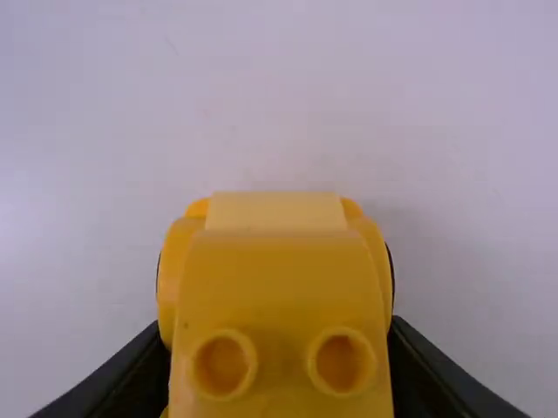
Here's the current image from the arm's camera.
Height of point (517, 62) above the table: 0 millimetres
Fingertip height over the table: 16 millimetres
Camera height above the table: 114 millimetres
